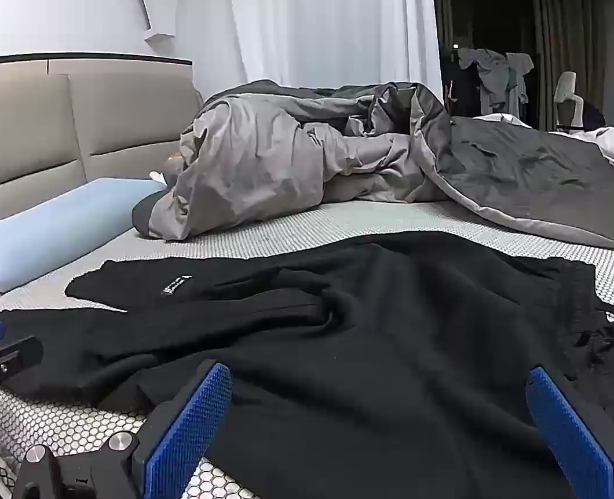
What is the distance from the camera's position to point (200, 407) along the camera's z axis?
0.294 feet

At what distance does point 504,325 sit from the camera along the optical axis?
216mm

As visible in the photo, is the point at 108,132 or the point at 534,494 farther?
the point at 108,132

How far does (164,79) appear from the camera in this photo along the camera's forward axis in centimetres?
169.6

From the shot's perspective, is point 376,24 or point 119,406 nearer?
point 119,406

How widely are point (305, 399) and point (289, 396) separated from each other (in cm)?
1.1

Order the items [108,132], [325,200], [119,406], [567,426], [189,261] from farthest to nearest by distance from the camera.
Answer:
[108,132] → [325,200] → [189,261] → [119,406] → [567,426]

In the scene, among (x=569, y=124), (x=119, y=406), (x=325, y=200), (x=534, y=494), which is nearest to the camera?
(x=534, y=494)

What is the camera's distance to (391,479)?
0.427 ft

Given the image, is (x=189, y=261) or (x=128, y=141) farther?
(x=128, y=141)

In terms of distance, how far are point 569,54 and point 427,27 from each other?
318.1 centimetres

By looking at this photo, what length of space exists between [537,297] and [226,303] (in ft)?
1.020

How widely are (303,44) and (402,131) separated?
47.92 inches

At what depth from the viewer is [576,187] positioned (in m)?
0.634

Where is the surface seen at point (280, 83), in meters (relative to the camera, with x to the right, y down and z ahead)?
(-0.180, -0.932, 1.839)

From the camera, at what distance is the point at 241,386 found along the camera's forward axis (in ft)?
0.675

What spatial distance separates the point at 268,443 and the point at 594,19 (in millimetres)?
5167

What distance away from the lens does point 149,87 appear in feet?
5.189

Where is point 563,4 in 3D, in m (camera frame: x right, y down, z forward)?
(2.945, -3.167, 2.706)

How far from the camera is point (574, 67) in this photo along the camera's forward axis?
2.940 m

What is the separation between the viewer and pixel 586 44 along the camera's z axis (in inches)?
108.62

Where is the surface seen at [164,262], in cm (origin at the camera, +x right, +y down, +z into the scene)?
(-26.8, 2.1, 62.0)

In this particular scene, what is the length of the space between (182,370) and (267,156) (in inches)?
22.13
